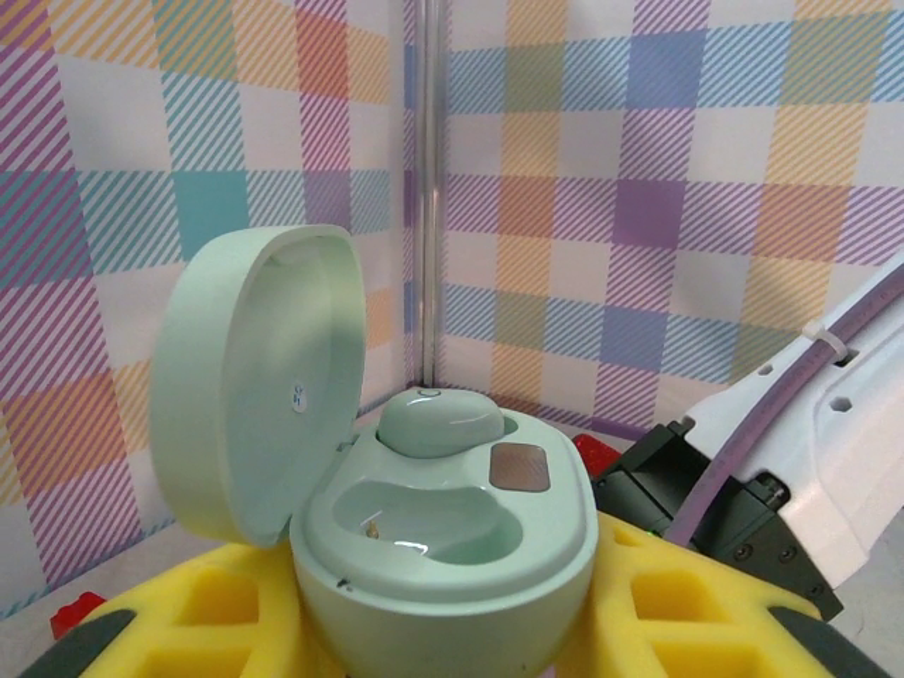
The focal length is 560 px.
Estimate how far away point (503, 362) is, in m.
0.92
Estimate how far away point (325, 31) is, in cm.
66.7
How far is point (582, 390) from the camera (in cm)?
85.5
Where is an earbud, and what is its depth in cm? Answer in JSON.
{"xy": [425, 423], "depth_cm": 8.6}
